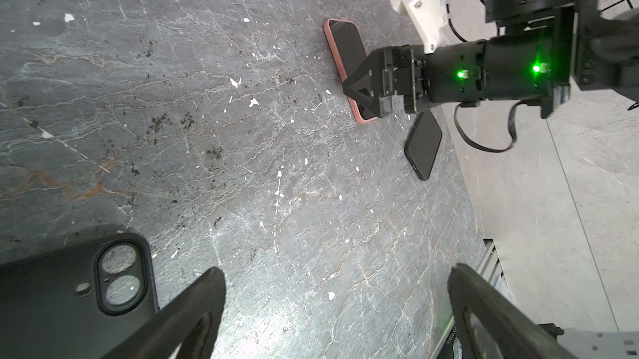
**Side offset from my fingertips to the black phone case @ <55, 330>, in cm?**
For the black phone case @ <55, 330>: 15.0 centimeters left.

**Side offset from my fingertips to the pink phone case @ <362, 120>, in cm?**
For the pink phone case @ <362, 120>: 3.5 centimeters right.

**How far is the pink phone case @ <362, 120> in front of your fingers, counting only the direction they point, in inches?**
10.7 inches along the approach axis.

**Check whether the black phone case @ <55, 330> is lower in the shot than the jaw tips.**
Yes.

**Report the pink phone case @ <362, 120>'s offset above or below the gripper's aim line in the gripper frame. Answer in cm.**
In gripper coordinates, the vertical correction needed to align with the pink phone case @ <362, 120> is 4.1 centimeters down.

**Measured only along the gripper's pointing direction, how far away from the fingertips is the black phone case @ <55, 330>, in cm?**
1.2 centimeters from the fingertips.

